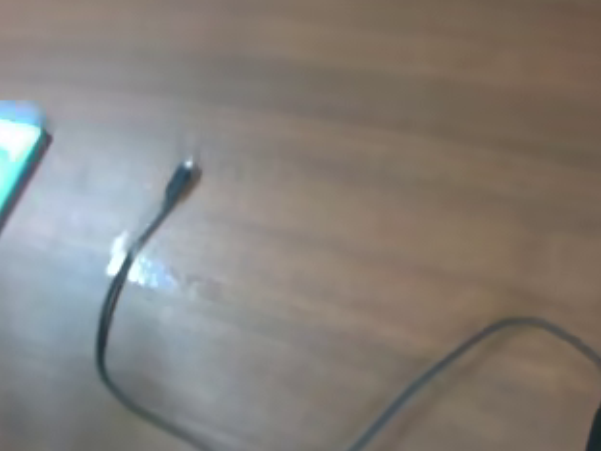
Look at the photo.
Could you estimate how far the spot at (374, 53) is from the camera? Tell me briefly.
Somewhere near 49.1 centimeters.
Estimate how far from the lens the spot at (370, 232) is. Tell me briefly.
42.3 centimeters, roughly.
Please compute the straight-line distance between the spot at (370, 232) and the spot at (334, 326). Tell me briefly.
6.9 centimeters
